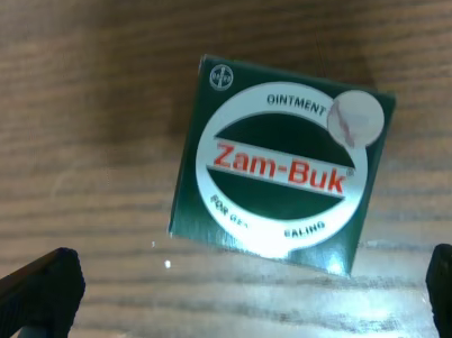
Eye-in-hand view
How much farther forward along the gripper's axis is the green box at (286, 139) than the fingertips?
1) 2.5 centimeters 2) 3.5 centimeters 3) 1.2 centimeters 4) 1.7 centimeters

2

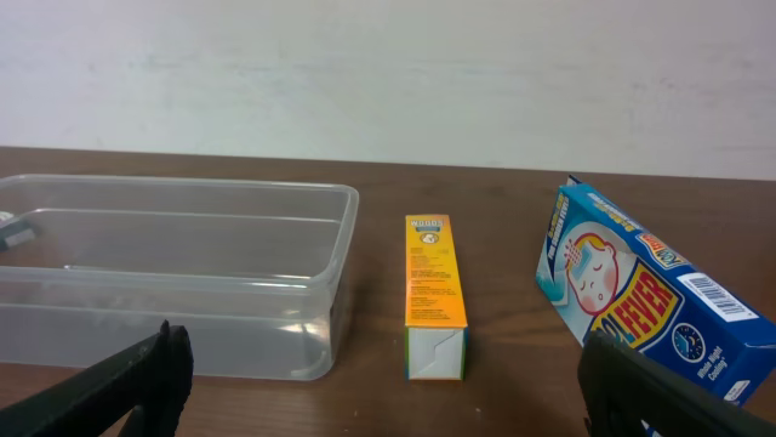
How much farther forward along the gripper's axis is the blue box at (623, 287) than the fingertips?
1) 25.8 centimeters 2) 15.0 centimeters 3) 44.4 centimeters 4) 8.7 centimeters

2

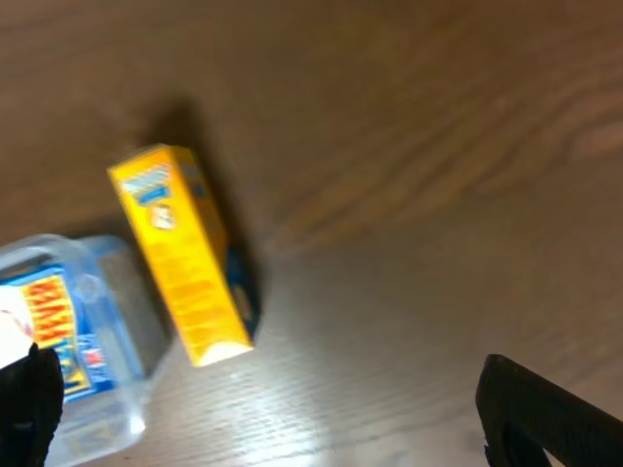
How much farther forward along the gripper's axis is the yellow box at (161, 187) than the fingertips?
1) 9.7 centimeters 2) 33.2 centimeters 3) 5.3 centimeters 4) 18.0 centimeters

4

